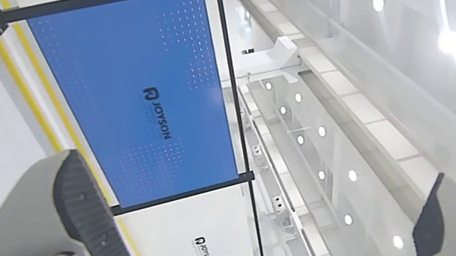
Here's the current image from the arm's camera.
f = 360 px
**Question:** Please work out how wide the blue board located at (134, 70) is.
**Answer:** 0.92 meters wide.

